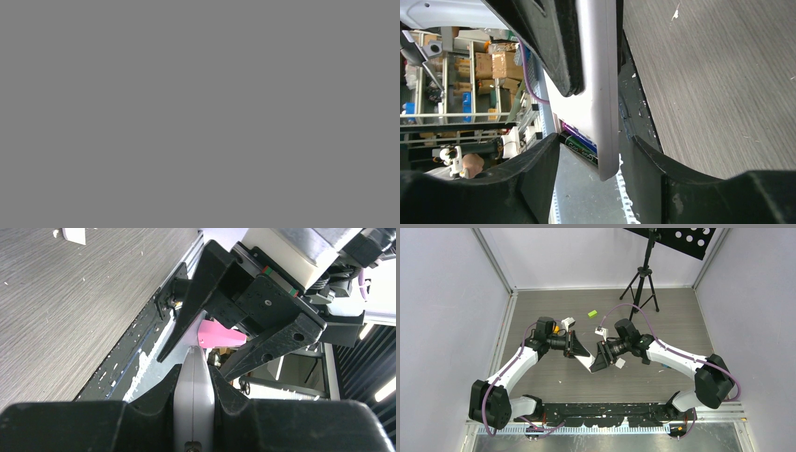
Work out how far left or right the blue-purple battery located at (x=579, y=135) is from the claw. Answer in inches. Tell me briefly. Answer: Roughly 0.3 inches left.
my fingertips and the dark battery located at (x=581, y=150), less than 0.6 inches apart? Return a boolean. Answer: false
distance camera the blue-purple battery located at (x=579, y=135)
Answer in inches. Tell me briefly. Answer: It's about 4.6 inches away.
